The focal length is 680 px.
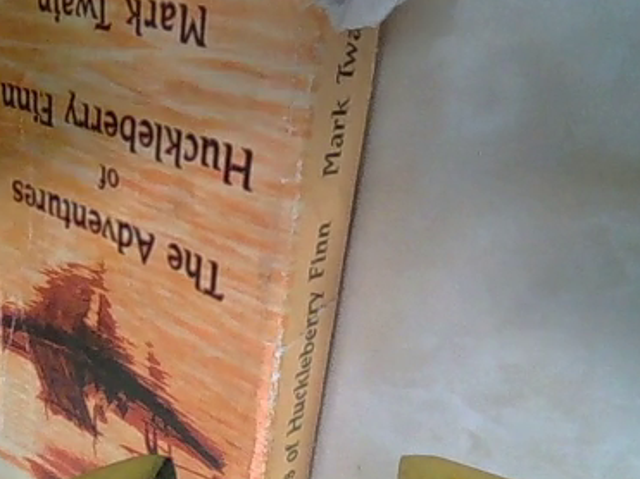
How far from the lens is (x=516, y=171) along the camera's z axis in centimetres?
11.5

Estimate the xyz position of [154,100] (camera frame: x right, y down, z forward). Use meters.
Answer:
(-0.034, -0.028, 0.137)

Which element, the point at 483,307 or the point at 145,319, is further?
the point at 145,319

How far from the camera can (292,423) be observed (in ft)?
0.465

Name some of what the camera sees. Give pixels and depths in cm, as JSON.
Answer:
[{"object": "paperback", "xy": [144, 207], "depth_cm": 14.5}]

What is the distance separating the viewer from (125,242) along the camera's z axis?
151 mm

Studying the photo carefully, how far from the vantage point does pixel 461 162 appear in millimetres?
121

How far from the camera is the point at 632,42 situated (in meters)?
0.101

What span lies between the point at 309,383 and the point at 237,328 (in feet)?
0.066

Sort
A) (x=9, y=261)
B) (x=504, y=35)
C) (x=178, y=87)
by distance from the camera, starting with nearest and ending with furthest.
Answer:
1. (x=504, y=35)
2. (x=178, y=87)
3. (x=9, y=261)

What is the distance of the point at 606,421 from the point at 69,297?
0.404ft

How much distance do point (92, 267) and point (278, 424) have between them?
0.060m

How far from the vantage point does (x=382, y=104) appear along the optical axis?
12.9 cm

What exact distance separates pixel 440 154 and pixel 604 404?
0.050 metres

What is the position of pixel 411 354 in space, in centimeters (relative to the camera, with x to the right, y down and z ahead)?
(1.8, 2.2, 13.4)

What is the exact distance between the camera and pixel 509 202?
0.117 metres

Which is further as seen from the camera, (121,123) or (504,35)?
(121,123)

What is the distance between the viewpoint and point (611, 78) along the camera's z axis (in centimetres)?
10.3
